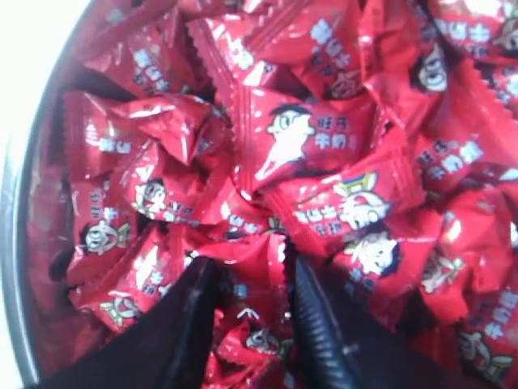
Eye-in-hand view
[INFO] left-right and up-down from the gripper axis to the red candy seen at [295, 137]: right: 1 cm and up: 5 cm
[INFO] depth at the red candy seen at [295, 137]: 11 cm
